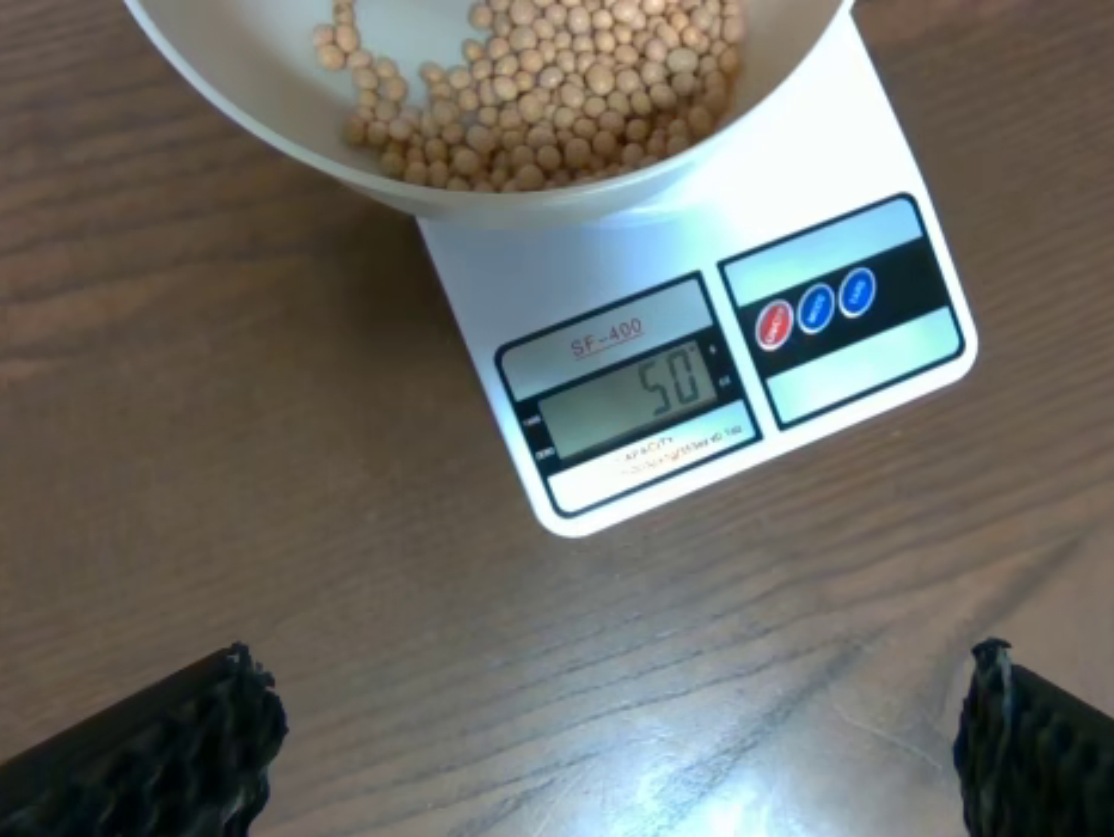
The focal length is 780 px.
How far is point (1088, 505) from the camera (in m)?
0.266
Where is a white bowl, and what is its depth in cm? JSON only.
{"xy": [218, 46], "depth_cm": 17.6}
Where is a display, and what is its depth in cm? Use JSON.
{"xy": [653, 390], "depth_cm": 23.9}
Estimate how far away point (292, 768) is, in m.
0.240
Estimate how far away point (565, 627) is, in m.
0.250
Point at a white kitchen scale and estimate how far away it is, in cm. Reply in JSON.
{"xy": [696, 331], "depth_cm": 24.0}
